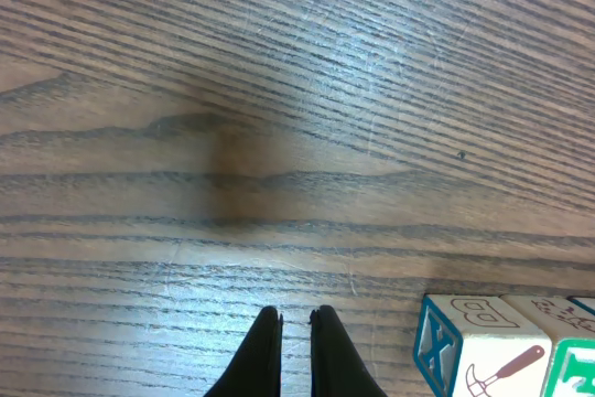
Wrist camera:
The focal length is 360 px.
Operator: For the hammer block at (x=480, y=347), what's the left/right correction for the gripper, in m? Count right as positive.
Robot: 0.06
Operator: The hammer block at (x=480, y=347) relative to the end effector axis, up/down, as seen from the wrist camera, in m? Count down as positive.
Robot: 0.02
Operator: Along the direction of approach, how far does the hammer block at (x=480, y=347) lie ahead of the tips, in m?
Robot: 0.01
